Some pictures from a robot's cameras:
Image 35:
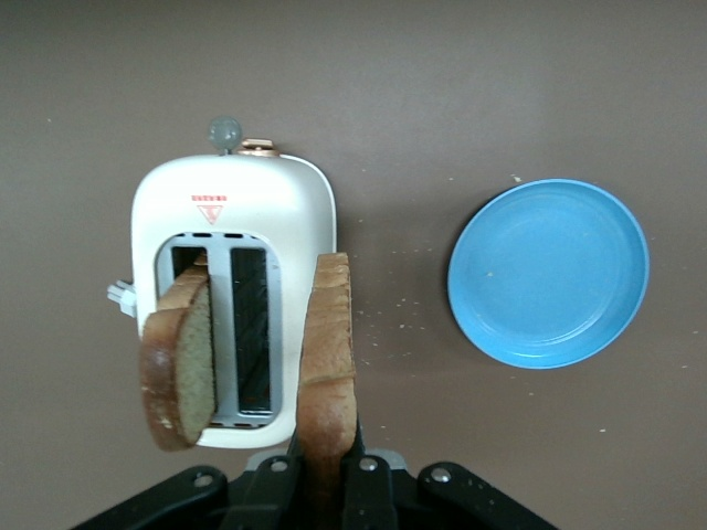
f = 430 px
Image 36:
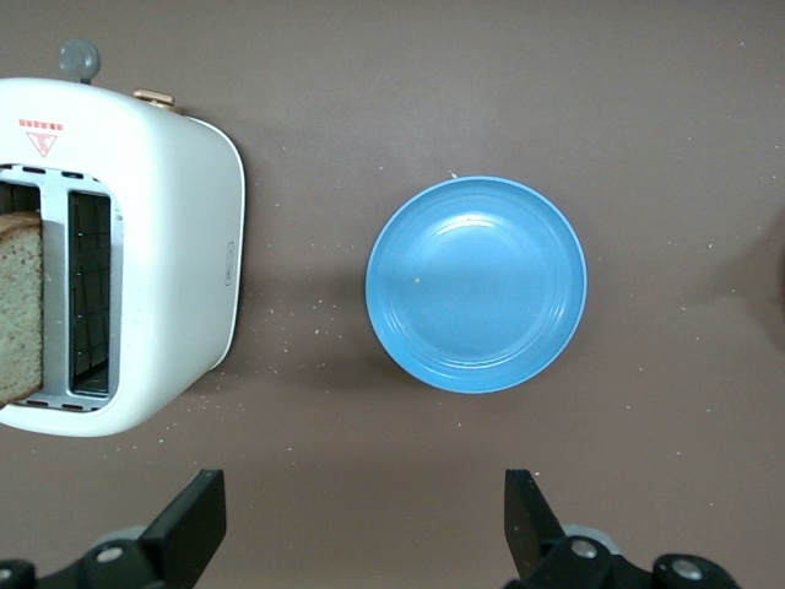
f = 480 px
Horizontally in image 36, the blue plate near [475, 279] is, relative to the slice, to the right.
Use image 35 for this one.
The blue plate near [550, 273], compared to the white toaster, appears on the right side in the image.
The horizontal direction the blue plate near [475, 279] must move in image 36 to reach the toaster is left.
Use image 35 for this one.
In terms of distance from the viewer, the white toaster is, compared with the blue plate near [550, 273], closer.
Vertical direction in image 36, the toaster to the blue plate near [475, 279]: down.
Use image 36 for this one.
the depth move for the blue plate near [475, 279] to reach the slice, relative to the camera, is closer
